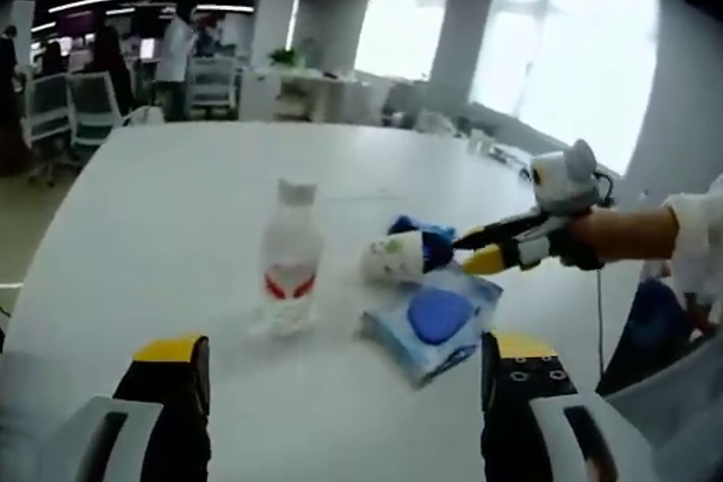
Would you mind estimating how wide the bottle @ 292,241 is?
Approx. 49 mm

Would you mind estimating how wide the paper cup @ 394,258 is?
Approx. 79 mm

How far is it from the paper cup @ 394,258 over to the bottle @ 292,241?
Approx. 175 mm

